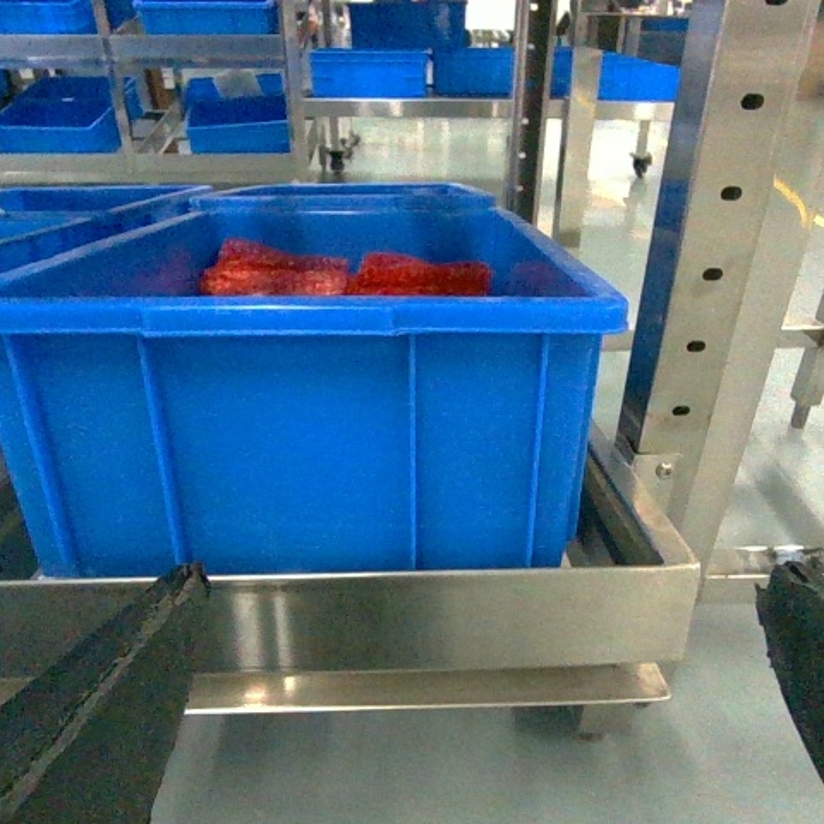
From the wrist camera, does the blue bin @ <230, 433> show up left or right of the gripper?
Relative to the end effector, the blue bin @ <230, 433> falls on the left.
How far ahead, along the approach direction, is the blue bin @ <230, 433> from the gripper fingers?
Counting only the direction the gripper points, the blue bin @ <230, 433> is ahead of the jaw tips by 24 cm.
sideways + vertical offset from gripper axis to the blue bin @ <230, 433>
The in-plane displacement from the gripper axis to the blue bin @ <230, 433> amounts to 11 cm left and 12 cm down.
